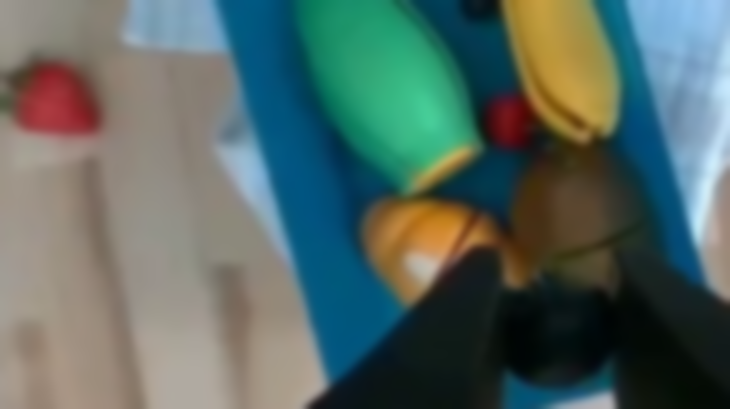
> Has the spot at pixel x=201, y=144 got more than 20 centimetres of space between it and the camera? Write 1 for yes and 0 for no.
1
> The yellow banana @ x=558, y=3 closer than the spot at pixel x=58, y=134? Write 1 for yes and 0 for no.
1
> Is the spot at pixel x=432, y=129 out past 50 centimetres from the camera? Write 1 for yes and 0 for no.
0
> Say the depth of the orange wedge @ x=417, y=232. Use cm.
The camera is separated from the orange wedge @ x=417, y=232 by 29.8 centimetres.
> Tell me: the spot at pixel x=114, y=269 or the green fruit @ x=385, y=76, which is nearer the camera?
The nearer to the camera, of the spot at pixel x=114, y=269 and the green fruit @ x=385, y=76, is the green fruit @ x=385, y=76.
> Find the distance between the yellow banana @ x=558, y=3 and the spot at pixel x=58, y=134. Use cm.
Between the yellow banana @ x=558, y=3 and the spot at pixel x=58, y=134, the distance is 22.6 centimetres.
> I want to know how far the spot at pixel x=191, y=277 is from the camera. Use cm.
The depth of the spot at pixel x=191, y=277 is 38.6 centimetres.
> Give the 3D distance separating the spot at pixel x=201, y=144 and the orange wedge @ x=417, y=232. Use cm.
The Euclidean distance from the spot at pixel x=201, y=144 to the orange wedge @ x=417, y=232 measures 12.4 centimetres.
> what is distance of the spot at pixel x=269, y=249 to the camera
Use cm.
The estimated depth of the spot at pixel x=269, y=249 from the camera is 37.4 centimetres.
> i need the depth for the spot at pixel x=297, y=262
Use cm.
The camera sees the spot at pixel x=297, y=262 at a depth of 27.5 centimetres.
